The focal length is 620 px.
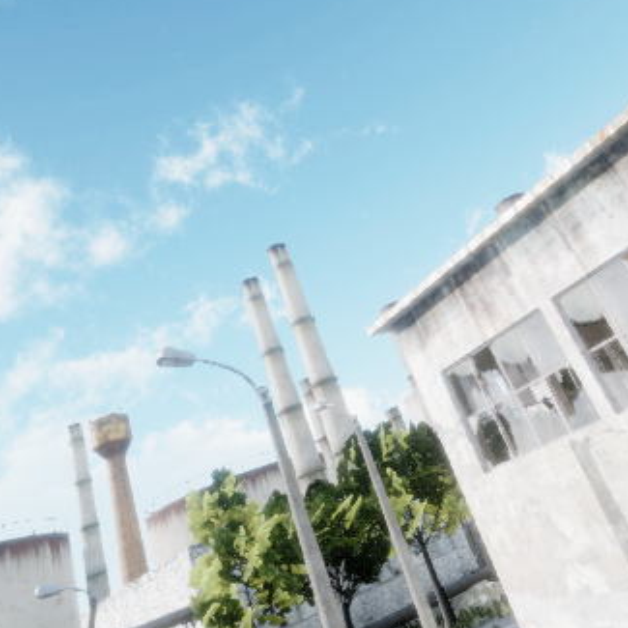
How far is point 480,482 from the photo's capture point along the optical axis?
16.2 meters

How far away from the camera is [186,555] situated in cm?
3566

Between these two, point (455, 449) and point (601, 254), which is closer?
point (601, 254)

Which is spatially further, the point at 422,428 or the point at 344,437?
the point at 344,437

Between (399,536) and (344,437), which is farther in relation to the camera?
(344,437)

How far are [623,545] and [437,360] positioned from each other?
5.73m

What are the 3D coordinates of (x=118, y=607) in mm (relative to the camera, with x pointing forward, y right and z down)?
(46487, -13087, 19149)

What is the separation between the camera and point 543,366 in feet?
66.1

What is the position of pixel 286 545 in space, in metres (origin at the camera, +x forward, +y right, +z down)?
(30.30, -1.15, 10.04)

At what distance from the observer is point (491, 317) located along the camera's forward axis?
15174 mm

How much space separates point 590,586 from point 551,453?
2.64 meters

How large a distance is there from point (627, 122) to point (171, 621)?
29.5 meters

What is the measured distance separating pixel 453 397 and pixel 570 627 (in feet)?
17.4

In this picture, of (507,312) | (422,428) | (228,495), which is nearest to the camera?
(507,312)

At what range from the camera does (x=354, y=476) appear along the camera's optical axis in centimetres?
3379

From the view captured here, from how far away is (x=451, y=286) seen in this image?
16.1m

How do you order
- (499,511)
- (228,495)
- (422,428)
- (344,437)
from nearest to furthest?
(499,511)
(228,495)
(422,428)
(344,437)

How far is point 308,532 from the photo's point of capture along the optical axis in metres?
14.8

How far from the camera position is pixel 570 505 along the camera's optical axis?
14128 mm

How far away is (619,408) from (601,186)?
453 cm

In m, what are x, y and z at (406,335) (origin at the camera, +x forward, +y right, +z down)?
(17.77, 2.65, 0.45)

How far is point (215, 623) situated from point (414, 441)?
1324 centimetres

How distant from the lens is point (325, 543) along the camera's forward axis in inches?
1185
